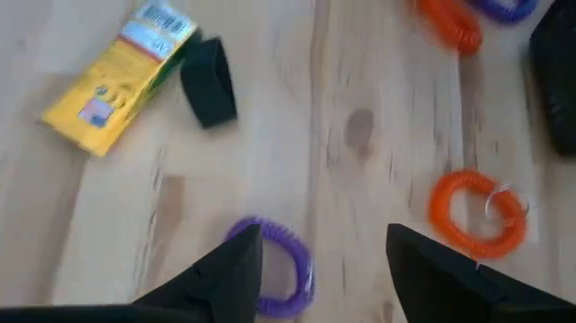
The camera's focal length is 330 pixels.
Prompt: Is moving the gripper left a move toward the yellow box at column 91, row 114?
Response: Yes.

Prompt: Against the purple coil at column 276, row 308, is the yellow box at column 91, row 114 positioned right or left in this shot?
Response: left

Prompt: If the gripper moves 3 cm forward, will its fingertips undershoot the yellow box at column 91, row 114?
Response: Yes.

